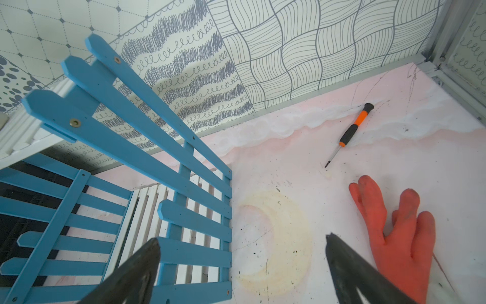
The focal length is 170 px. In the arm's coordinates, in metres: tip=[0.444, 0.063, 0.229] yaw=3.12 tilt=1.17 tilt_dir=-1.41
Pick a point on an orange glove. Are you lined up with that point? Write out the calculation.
Orange glove: pixel (402, 251)
Where the gripper would land if lowered vertically: (297, 275)
Gap right in the picture ≈ 0.126 m
Gap up in the picture ≈ 0.017 m
Picture right, in the arm's axes = (cos(yaw), sin(yaw)) = (cos(3.12), sin(3.12)) = (-1.000, 0.022)
Picture up, in the arm's axes = (-sin(yaw), cos(yaw)) = (-0.022, -1.000)
Move = gap right × picture right + gap up × picture up = 0.126 × (-1.000, 0.022) + 0.017 × (-0.022, -1.000) = (-0.126, -0.014) m
New position = tip + move = (0.444, 0.063) + (-0.126, -0.014) = (0.318, 0.049) m
Distance to move = √((-0.126)² + (-0.014)²) = 0.127 m
Lined up (within 0.02 m)? 0.127 ≥ 0.02, so no
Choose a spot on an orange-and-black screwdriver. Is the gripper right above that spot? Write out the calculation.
Orange-and-black screwdriver: pixel (350, 132)
Where the gripper would land if lowered vertically: (297, 275)
Gap right in the picture ≈ 0.135 m
Gap up in the picture ≈ 0.196 m
Picture right, in the arm's axes = (cos(yaw), sin(yaw)) = (cos(3.12), sin(3.12)) = (-1.000, 0.022)
Picture up, in the arm's axes = (-sin(yaw), cos(yaw)) = (-0.022, -1.000)
Move = gap right × picture right + gap up × picture up = 0.135 × (-1.000, 0.022) + 0.196 × (-0.022, -1.000) = (-0.139, -0.193) m
New position = tip + move = (0.444, 0.063) + (-0.139, -0.193) = (0.305, -0.130) m
Distance to move = √((-0.139)² + (-0.193)²) = 0.238 m
Lined up (within 0.02 m)? 0.238 ≥ 0.02, so no
